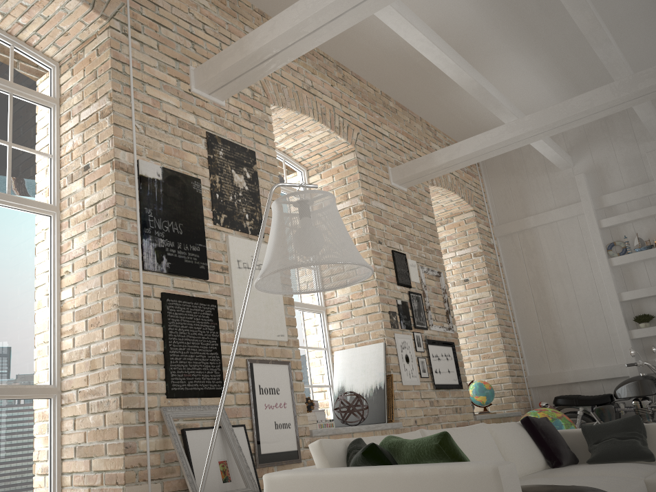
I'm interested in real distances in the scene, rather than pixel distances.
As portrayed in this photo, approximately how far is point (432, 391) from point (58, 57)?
4.88 metres

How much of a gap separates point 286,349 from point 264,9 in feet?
10.9

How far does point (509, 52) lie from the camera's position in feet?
24.5

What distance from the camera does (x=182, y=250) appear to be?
13.6ft

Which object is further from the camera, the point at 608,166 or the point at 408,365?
the point at 608,166

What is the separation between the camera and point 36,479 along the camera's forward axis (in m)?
3.56

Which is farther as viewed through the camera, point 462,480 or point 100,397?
point 100,397

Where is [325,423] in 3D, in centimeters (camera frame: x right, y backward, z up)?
(-3, -504, -144)

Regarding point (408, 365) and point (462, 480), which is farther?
point (408, 365)

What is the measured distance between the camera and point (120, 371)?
349 centimetres

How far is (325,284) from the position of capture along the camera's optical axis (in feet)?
8.31

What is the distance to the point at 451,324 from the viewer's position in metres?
7.53

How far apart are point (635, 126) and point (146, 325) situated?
7.74 metres

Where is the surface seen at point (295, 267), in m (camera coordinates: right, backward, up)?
(-0.11, -2.12, -0.07)

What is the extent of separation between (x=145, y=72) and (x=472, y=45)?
417 cm

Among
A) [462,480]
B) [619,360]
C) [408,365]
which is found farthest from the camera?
[619,360]

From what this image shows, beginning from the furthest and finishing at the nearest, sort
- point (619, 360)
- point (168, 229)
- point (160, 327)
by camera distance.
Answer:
point (619, 360) → point (168, 229) → point (160, 327)

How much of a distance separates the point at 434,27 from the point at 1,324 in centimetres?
524

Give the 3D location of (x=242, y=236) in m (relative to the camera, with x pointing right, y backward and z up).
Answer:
(-0.67, -4.77, 0.08)

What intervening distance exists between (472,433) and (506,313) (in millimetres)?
5432

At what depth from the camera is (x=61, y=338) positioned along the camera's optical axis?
3.89 meters

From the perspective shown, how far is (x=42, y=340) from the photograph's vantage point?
3833mm

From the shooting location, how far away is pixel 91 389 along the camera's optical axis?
3.62m
